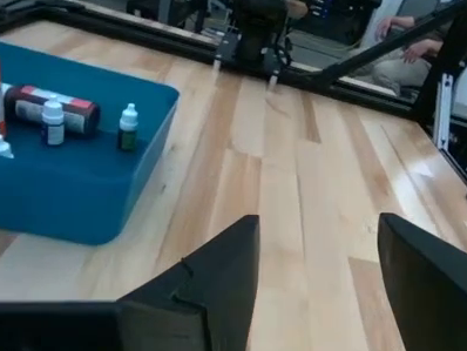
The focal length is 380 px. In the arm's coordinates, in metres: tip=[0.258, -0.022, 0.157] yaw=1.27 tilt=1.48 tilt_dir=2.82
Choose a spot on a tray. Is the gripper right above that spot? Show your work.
Tray: pixel (62, 193)
Spot straight below the gripper: below the picture
Offset right in the picture ≈ -0.137 m
Offset up in the picture ≈ 0.127 m
Picture right, in the arm's axes = (cos(yaw), sin(yaw)) = (cos(1.27), sin(1.27)) = (0.296, 0.955)
Picture up, in the arm's axes = (-sin(yaw), cos(yaw)) = (-0.955, 0.296)
Move = offset right × picture right + offset up × picture up = -0.137 × (0.296, 0.955) + 0.127 × (-0.955, 0.296) = (-0.162, -0.093) m
Goal = tip + move = (0.258, -0.022) + (-0.162, -0.093) = (0.096, -0.115) m
Distance to move = √((-0.162)² + (-0.093)²) = 0.187 m
Lined up (within 0.02 m)? 0.187 ≥ 0.02, so no
